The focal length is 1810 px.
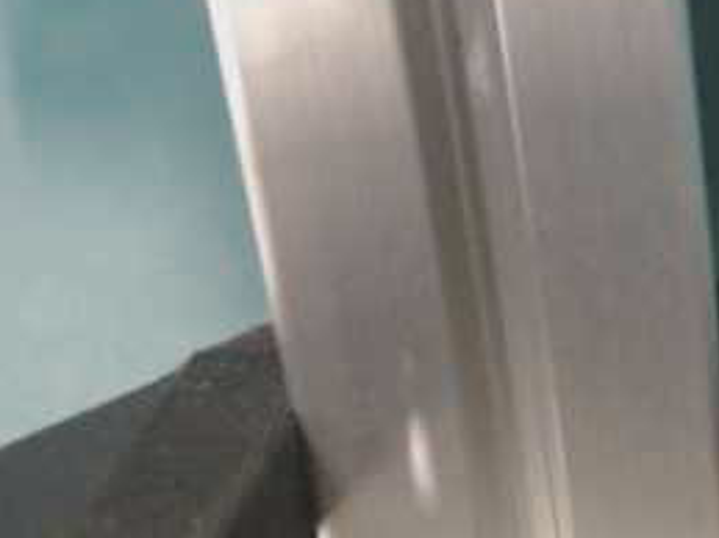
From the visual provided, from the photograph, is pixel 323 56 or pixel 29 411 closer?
pixel 323 56

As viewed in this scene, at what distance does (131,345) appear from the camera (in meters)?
0.182

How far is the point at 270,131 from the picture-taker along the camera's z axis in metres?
0.119

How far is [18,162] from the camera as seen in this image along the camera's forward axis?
175mm

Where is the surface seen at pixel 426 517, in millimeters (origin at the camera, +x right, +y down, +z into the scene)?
(5, 17, 126)

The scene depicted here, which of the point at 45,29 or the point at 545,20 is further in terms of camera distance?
the point at 45,29

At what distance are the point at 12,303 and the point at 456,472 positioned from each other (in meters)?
0.070

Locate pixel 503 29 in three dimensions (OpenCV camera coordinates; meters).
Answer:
(0.009, -0.016, 0.118)

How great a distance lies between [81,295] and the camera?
7.10 inches

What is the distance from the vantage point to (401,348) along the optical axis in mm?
123

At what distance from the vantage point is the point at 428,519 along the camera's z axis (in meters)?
0.127

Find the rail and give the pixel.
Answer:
(434,26)

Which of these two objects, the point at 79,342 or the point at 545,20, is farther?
the point at 79,342

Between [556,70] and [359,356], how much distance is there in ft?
0.077

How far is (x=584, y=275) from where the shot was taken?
0.122 metres

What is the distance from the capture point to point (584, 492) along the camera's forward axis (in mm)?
127
